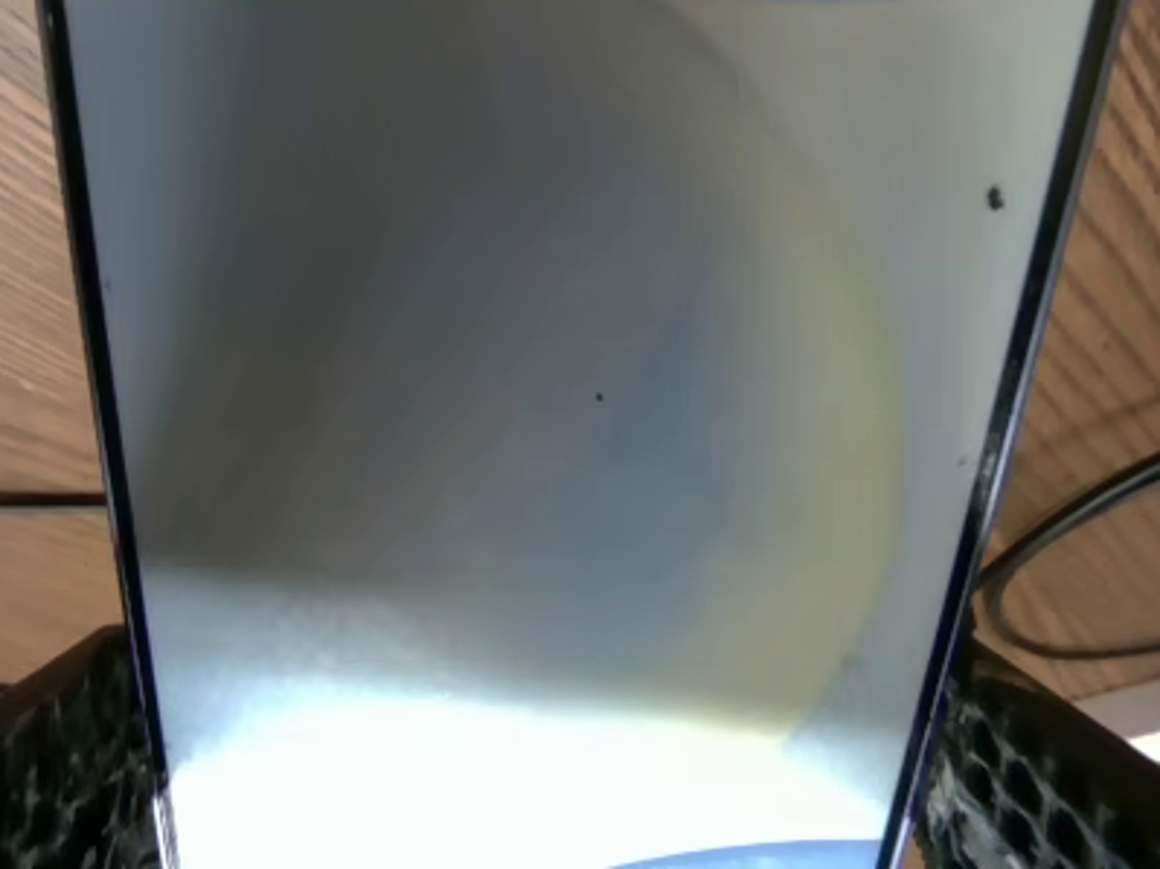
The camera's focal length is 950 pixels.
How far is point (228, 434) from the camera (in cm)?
7.8
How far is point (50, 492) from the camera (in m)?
0.274
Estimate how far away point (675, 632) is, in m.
0.085
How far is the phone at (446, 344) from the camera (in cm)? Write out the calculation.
True span ≈ 7.5 cm
Edges: (88, 344), (1036, 344)
Span in the image = 1036 - 88 = 948 px
Depth = focal length * true span / span in the image = 950 * 7.5 / 948 = 7.5 cm
